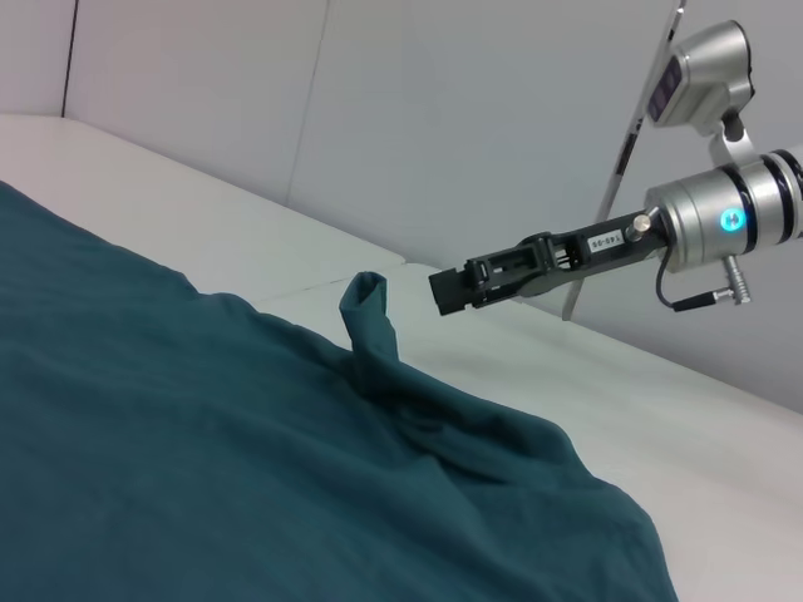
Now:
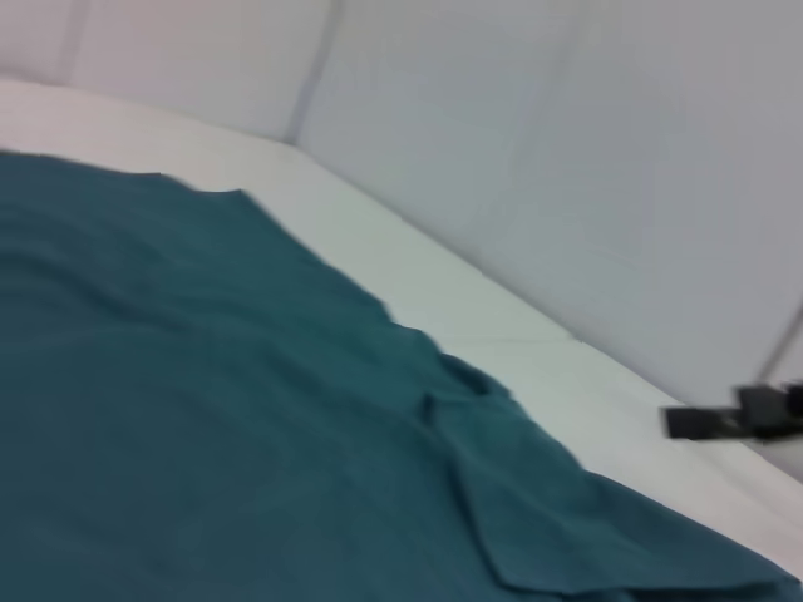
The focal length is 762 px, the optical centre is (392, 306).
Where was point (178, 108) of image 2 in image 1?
out of view
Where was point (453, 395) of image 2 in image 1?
[269, 359]
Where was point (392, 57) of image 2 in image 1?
out of view
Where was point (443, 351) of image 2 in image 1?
[257, 311]
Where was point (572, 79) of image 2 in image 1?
out of view
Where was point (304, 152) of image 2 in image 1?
[80, 122]
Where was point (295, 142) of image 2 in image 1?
[66, 114]
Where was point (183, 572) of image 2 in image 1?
out of view
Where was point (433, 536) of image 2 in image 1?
[251, 532]
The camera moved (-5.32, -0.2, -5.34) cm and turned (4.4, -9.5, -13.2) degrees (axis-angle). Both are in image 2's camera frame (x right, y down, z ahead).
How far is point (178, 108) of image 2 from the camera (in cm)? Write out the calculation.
In image 1: out of view, so can't triangulate
Depth ≈ 106.3 cm
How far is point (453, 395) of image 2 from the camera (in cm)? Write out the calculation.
In image 1: (269, 359)
Lens distortion: small
Without the rotation = (269, 359) rotated by (-4.4, 9.5, 13.2) degrees = (379, 402)
Parallax in x = 379 - 453 = -74 px
Pixels from centre = 379 - 392 = -13 px
Depth = (focal length × move right - pixels from centre × move ahead) / parallax = (762 × (-5.32) - (-13) × (-5.34)) / (-74) = (-4053.84 - 69.42) / (-74) = -4123.26 / (-74) = 55.7 cm
